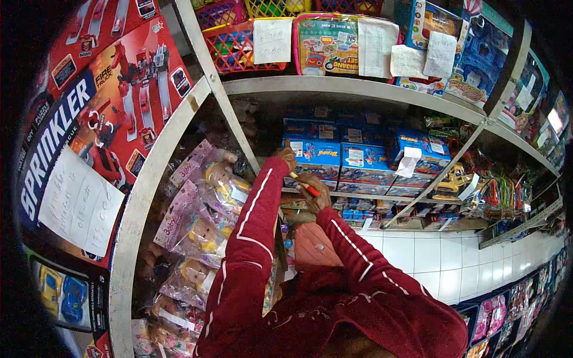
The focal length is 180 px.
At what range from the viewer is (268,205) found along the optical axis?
0.377m

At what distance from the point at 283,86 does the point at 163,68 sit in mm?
263

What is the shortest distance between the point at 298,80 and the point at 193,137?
58.9 cm

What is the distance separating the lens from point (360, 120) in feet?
2.148

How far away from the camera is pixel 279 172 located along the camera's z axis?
0.427m

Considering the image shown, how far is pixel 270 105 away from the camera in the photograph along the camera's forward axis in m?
0.765

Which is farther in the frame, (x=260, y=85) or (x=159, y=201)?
(x=159, y=201)

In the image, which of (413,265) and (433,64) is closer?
(433,64)

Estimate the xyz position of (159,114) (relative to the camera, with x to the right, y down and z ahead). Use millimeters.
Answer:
(-183, -94, 180)

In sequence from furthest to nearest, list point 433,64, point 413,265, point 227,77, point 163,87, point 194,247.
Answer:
point 413,265
point 194,247
point 227,77
point 433,64
point 163,87

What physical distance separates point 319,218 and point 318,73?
1.200 ft

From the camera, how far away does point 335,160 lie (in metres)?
0.595

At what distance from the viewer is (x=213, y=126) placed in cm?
76.4

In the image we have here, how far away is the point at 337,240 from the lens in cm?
45.4

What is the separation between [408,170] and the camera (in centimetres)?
51.1

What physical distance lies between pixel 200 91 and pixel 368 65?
1.025 feet

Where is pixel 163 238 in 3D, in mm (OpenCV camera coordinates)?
(-400, 161, 425)

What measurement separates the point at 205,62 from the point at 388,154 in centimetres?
59.3

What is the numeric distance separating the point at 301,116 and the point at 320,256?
2.124ft

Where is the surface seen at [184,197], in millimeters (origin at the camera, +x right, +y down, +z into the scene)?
(-365, 38, 515)

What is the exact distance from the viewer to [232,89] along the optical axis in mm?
367

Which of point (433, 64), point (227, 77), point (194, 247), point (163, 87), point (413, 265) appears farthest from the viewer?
point (413, 265)

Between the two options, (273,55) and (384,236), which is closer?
(273,55)
